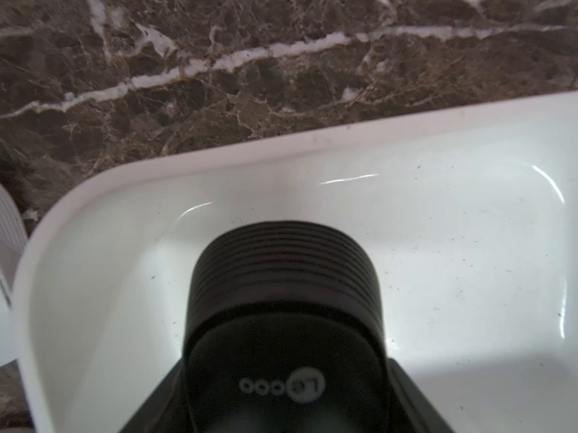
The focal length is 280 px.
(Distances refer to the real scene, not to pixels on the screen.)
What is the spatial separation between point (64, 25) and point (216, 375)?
0.523ft

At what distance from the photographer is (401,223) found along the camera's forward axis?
145mm

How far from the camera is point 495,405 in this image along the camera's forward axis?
16.2 cm

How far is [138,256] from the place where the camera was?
143mm

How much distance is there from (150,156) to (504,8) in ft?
0.60

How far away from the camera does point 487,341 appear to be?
158 mm

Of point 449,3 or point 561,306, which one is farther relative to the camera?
point 561,306

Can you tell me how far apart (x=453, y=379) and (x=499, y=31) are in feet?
0.56

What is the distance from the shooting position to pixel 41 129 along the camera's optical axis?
137mm

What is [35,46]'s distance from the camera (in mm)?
131

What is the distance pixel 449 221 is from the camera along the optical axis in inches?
5.76

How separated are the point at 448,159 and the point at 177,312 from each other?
0.520ft

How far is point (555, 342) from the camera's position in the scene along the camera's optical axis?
16.0 cm

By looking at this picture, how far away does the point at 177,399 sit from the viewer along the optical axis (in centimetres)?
6.8

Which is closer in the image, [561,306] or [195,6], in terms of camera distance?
[195,6]

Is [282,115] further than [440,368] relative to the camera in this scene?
No

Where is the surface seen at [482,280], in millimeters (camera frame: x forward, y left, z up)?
(152, -103, -32)

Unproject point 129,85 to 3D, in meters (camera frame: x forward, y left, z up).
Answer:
(0.134, 0.077, 0.059)

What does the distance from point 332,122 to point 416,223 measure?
0.212 feet

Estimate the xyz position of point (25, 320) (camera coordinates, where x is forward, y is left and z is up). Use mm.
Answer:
(84, 78, -29)

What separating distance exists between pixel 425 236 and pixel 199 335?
122 millimetres
